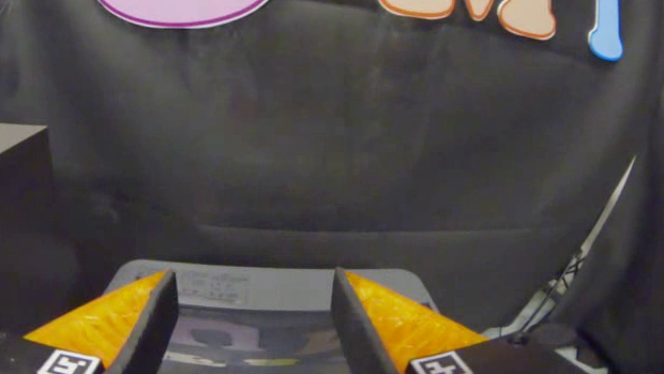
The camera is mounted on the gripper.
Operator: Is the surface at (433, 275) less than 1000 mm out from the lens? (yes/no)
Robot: Yes
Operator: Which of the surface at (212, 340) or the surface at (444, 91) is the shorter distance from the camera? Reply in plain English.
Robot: Of the two, the surface at (212, 340) and the surface at (444, 91), the one nearest the camera is the surface at (212, 340).
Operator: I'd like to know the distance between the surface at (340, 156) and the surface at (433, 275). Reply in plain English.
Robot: The direct distance between the surface at (340, 156) and the surface at (433, 275) works out to 362 mm.
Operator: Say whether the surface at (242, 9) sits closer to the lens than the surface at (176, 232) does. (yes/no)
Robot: Yes
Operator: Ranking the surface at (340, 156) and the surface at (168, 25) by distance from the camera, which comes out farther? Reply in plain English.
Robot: Comparing how far the surface at (340, 156) and the surface at (168, 25) are from the camera, the farther is the surface at (340, 156).
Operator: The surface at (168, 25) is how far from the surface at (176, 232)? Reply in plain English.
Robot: The 3D distance between the surface at (176, 232) and the surface at (168, 25) comes to 363 mm.
